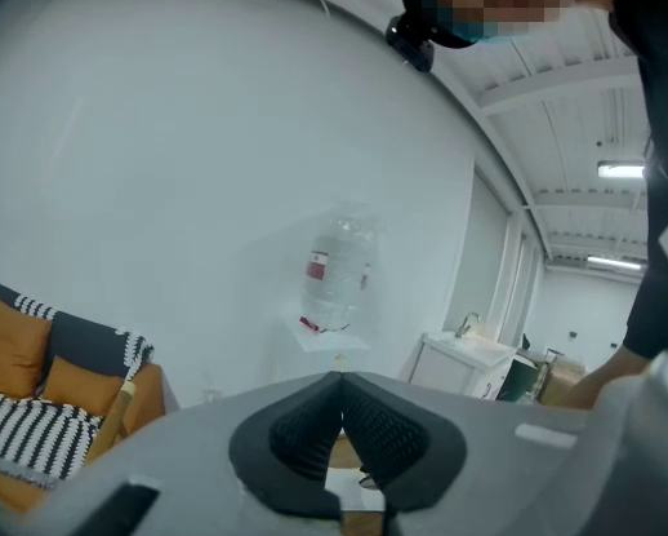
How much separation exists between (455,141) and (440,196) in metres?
0.608

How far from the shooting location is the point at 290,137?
2.577 feet

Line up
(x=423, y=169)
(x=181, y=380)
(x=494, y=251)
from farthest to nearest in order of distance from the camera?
(x=494, y=251) → (x=423, y=169) → (x=181, y=380)

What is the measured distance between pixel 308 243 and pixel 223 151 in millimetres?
534

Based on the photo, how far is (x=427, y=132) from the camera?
114.4 cm

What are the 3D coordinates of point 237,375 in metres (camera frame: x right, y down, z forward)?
(-0.458, 0.501, 0.796)

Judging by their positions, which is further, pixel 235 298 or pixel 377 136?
pixel 377 136

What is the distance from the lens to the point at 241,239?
75.7 centimetres

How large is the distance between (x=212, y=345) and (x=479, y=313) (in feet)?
8.933

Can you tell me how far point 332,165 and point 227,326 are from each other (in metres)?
0.871

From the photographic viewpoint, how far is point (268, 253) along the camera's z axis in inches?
31.89

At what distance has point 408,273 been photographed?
3.838 ft

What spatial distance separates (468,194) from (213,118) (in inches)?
72.89

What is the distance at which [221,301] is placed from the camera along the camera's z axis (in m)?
0.745

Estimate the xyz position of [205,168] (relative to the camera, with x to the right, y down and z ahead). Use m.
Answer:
(-0.512, -0.401, 0.662)

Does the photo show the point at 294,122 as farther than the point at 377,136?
No

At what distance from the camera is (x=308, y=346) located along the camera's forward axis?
2.054 ft

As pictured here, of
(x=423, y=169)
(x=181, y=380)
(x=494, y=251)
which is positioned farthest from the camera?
(x=494, y=251)

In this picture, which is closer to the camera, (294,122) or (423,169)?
(294,122)

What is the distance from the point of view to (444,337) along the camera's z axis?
1.356 m

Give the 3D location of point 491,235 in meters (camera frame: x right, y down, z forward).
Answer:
(1.985, -0.432, 2.039)

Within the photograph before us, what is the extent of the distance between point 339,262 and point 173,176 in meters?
0.740

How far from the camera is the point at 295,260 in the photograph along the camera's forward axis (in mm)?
863
